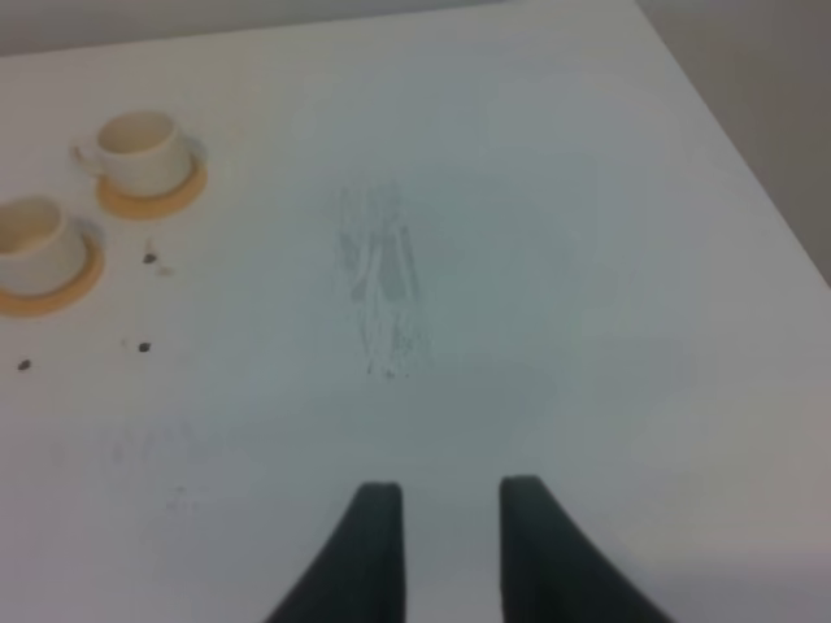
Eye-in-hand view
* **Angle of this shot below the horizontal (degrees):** 49 deg
